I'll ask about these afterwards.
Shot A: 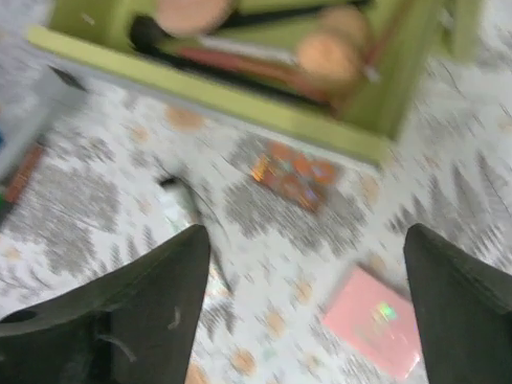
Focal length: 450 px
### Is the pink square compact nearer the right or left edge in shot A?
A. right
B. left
A

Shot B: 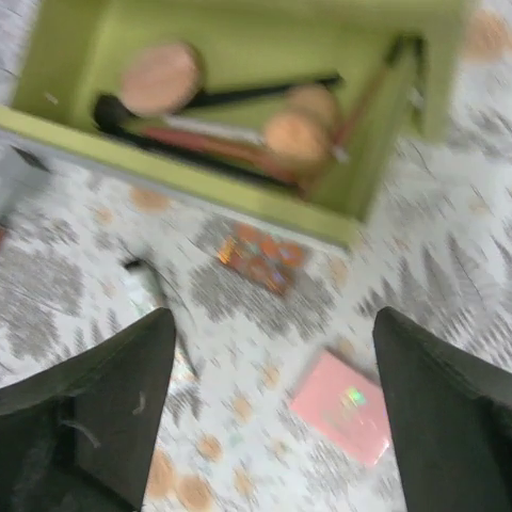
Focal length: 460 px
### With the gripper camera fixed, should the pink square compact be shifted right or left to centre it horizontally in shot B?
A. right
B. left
B

